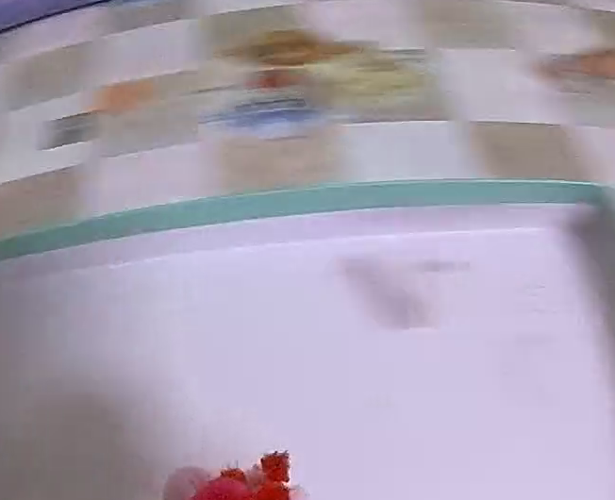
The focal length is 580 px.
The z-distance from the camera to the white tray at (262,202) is 24.3 centimeters.
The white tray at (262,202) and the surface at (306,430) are 9.5 centimeters apart.
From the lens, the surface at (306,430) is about 20.9 centimeters away.
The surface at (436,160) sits 28.7 centimeters from the camera.
